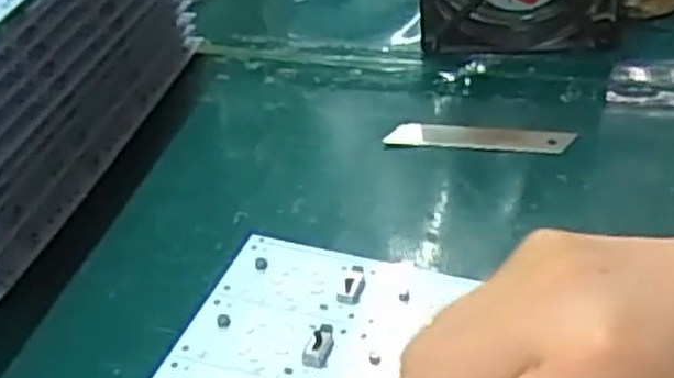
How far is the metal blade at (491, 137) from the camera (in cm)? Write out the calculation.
Endpoints: (386, 135), (572, 144)
Actual size ≈ 10.1 cm
Size in pixels = √((572 − 386)² + (144 − 135)²) = 186 px
Focal length ≈ 850 px
Depth = focal length × actual size ÷ size in pixels = 850 × 10.1 ÷ 186 = 46.2 cm
